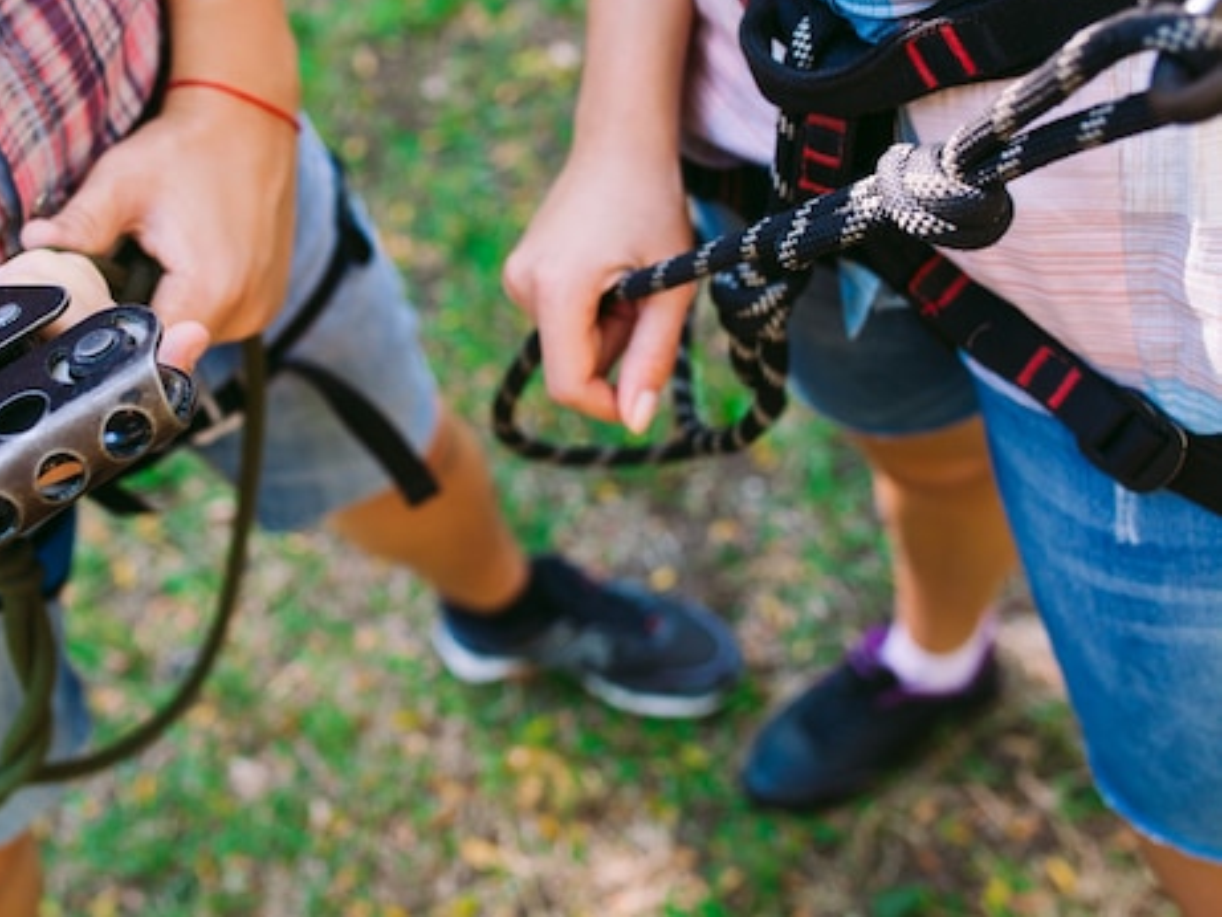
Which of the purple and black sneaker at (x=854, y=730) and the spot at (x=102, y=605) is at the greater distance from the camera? The spot at (x=102, y=605), by depth.
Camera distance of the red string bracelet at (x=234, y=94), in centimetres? Its depth is about 119.3cm.
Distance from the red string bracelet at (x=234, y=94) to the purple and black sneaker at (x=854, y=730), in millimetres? It's about 700mm.
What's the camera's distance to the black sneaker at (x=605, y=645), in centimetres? 169.5cm, roughly.
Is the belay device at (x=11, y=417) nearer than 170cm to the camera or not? yes
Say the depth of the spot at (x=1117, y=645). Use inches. The depth is 41.5in.
